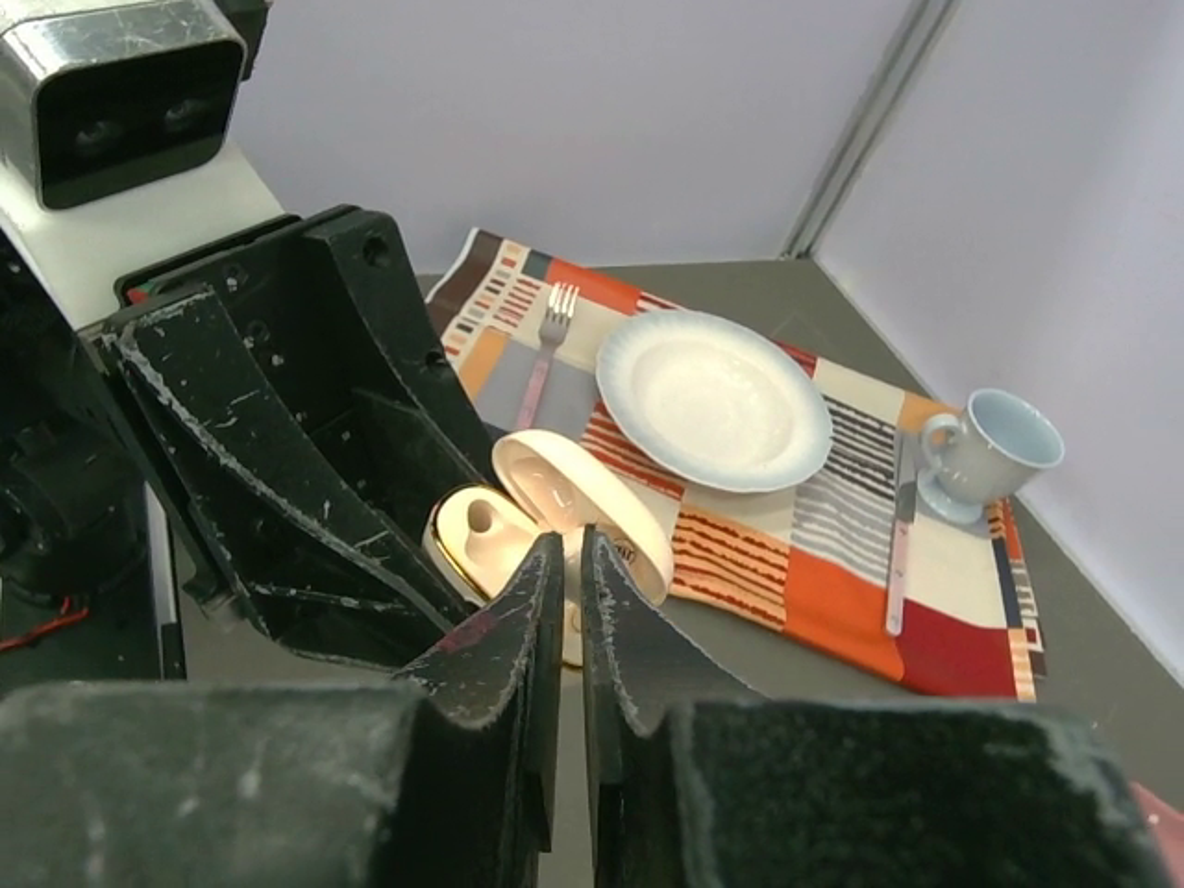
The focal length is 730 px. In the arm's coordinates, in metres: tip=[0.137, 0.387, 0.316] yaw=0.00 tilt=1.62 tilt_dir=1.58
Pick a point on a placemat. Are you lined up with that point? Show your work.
Placemat: pixel (803, 559)
Going straight down, the gripper lands at: (416, 879)
Error right in the image ≈ 0.260 m
Error up in the image ≈ 0.233 m
Image right, in the arm's axes = (cos(yaw), sin(yaw)) = (cos(0.00), sin(0.00)) = (1.000, 0.000)
Image up, in the arm's axes = (-sin(yaw), cos(yaw)) = (0.000, 1.000)
Move = error right × image right + error up × image up = 0.260 × (1.000, 0.000) + 0.233 × (0.000, 1.000) = (0.260, 0.233) m
Target = tip + move = (0.137, 0.387) + (0.260, 0.233) = (0.397, 0.620) m
Distance to move = √(0.260² + 0.233²) = 0.349 m
Lined up (within 0.02 m)? 0.349 ≥ 0.02, so no
